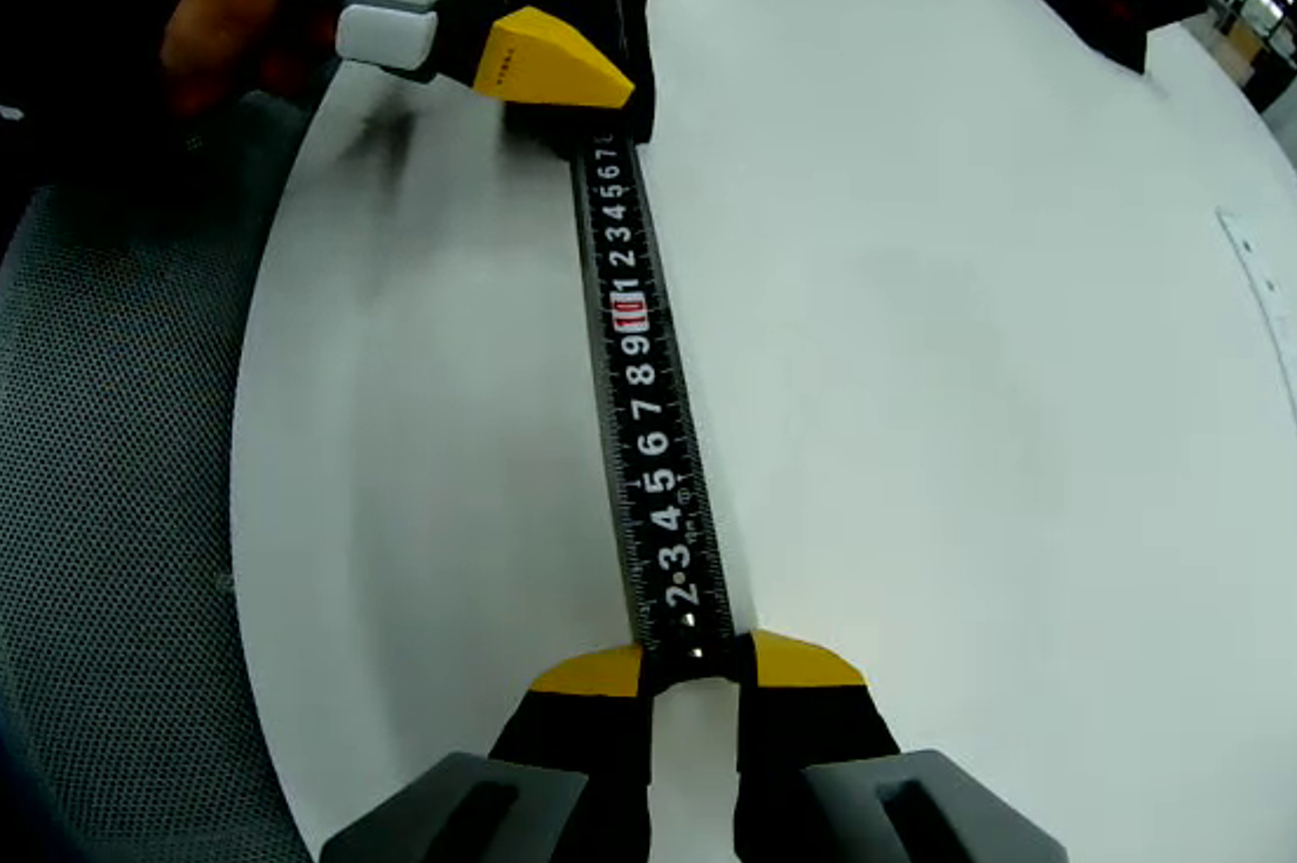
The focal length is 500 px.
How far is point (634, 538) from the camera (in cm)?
11.1
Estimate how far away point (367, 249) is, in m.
0.170
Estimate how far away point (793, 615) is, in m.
0.126
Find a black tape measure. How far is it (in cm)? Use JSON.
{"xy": [657, 486], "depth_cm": 11.6}
